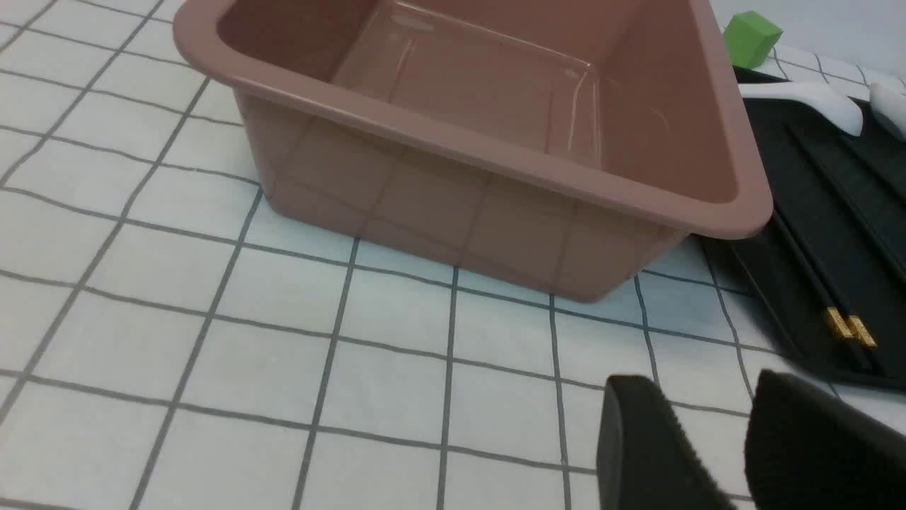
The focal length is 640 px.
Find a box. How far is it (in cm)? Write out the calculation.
Location: (459, 212)
Endpoints: (252, 151), (757, 151)
Span in pixels = 757 - 252 = 505 px
Physical span: about 21.2 cm
Distance = focal length * physical span / span in pixels = 640 * 21.2 / 505 = 26.9 cm
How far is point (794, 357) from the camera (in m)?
0.318
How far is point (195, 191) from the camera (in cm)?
29.5
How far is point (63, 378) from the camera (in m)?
0.219
